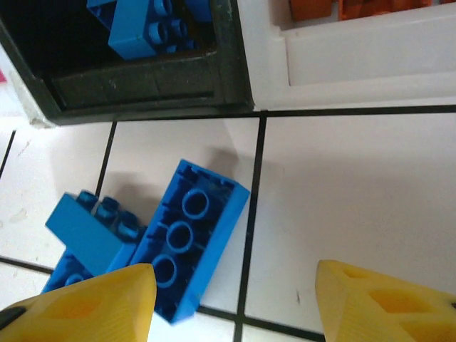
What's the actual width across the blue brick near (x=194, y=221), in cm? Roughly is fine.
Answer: 4 centimetres.
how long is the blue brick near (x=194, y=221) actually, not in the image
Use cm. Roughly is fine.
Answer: 6 centimetres.
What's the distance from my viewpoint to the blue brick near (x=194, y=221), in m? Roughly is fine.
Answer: 0.13 metres.
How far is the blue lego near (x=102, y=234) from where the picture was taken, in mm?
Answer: 125 millimetres.
